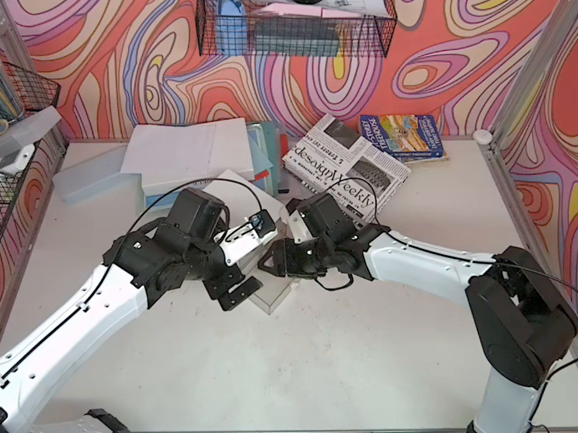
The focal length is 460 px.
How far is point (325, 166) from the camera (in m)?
1.07
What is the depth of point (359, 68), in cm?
111.4
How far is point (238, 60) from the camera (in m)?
1.09
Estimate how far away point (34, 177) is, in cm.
114.5
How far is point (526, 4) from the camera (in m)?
0.98
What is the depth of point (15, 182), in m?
0.73
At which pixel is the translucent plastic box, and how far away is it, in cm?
(89, 170), 116.1 cm
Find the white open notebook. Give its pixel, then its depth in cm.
(169, 158), 110.9 cm
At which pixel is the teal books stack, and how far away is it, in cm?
(270, 162), 111.6 cm
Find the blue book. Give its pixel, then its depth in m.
(414, 136), 1.164 m
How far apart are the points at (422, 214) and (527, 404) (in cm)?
56.0
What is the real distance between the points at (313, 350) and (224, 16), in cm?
64.2
